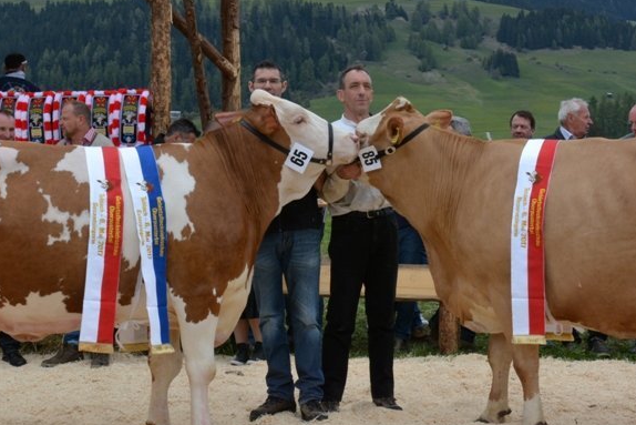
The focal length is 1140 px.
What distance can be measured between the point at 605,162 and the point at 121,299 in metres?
2.99

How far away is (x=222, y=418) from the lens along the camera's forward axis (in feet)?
25.2

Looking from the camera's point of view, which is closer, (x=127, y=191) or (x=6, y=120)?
(x=127, y=191)

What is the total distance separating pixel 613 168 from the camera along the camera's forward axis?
677 centimetres

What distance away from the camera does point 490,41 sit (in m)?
73.0

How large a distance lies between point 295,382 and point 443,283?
4.25ft

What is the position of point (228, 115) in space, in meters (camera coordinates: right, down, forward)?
(-0.57, -0.61, 7.27)

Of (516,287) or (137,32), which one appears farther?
(137,32)

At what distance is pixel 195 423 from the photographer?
686 cm

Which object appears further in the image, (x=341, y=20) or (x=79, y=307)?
(x=341, y=20)

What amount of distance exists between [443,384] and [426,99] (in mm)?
48261

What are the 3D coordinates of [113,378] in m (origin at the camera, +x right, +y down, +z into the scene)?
(-1.67, 1.35, 9.29)

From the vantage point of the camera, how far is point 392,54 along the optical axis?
66.2 metres

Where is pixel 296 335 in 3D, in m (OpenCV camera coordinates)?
(-0.14, 0.82, 7.58)

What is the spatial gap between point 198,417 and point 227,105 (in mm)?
5922

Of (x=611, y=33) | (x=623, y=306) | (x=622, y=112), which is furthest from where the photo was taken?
(x=611, y=33)

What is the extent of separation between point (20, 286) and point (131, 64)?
160ft

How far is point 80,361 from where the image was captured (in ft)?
33.3

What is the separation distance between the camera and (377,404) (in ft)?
25.7

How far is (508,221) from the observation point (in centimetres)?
692

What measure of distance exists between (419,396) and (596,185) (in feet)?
7.79

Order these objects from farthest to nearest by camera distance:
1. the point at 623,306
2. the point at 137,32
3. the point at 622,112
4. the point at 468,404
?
the point at 137,32 → the point at 622,112 → the point at 468,404 → the point at 623,306

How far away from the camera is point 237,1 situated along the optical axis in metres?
13.0
